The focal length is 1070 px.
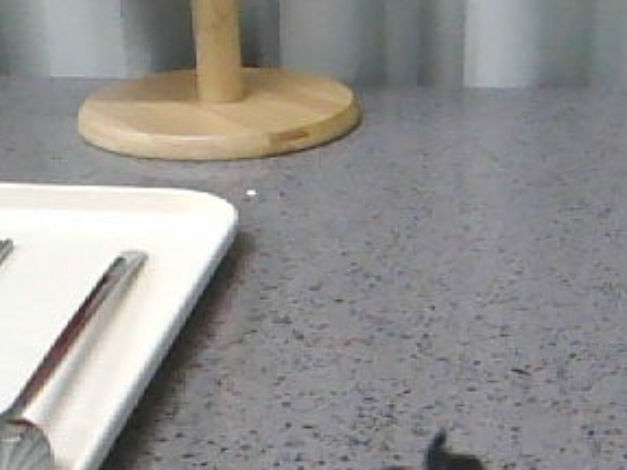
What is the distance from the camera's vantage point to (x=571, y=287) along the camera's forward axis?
39.0 cm

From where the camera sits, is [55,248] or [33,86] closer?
[55,248]

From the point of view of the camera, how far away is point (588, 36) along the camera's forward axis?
65.6 cm

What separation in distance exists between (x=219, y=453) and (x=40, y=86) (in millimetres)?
423

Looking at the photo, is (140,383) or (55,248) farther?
(55,248)

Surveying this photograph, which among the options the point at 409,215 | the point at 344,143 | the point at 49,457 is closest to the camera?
the point at 49,457

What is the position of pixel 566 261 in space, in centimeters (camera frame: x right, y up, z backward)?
(9.8, -1.0, -41.1)

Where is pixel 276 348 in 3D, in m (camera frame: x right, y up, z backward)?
(-0.012, -0.037, -0.353)

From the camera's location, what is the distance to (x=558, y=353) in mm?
343

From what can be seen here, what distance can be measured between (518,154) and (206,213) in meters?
0.176

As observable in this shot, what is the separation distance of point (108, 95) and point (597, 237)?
0.984 feet

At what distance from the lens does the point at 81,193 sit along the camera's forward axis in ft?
1.499

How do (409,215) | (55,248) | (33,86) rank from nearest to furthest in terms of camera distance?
(55,248), (409,215), (33,86)

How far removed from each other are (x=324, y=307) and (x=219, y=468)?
10.1cm

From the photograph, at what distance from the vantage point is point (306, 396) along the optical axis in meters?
0.325

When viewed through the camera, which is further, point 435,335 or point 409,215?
point 409,215

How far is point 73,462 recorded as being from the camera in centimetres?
29.7

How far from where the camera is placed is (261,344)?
35.7cm

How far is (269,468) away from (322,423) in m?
0.026

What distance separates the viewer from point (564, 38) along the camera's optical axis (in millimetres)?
652

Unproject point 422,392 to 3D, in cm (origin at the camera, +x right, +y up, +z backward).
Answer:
(3.3, -4.8, -32.5)

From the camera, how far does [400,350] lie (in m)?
0.349

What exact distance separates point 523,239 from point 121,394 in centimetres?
19.4
